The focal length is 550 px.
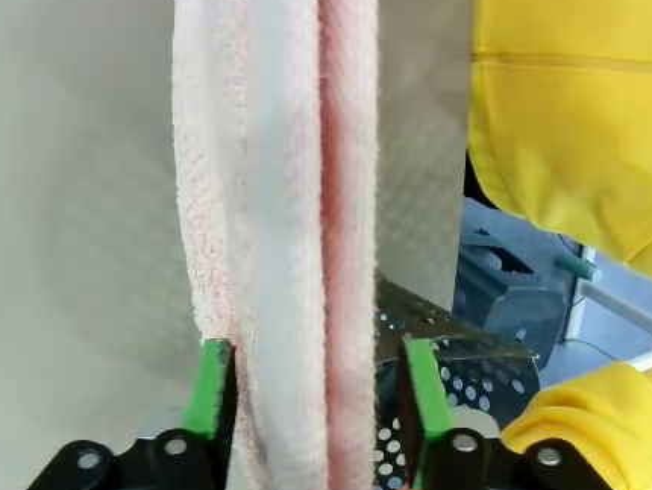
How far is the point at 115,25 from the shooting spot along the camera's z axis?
410mm

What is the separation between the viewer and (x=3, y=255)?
0.434 metres

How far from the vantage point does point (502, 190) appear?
1.993ft

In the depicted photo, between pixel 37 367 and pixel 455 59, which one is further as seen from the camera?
pixel 455 59

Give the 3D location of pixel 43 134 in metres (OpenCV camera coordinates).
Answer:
(-0.240, -0.094, 0.417)

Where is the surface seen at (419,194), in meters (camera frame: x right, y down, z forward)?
(0.096, -0.051, 0.555)

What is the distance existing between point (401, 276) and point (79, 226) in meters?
0.325

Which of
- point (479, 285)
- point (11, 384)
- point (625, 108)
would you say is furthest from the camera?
point (479, 285)

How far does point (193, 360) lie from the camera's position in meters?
0.526

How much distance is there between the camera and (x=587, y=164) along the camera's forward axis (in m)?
0.428

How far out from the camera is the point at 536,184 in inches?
20.38

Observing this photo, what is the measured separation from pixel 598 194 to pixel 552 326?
3.424 ft

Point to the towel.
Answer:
(264, 163)

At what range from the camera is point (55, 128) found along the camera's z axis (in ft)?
1.376

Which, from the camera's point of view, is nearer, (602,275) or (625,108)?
(625,108)

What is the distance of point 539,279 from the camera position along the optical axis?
53.17 inches

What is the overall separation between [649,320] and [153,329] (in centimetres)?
181.1

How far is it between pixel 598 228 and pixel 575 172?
0.062m
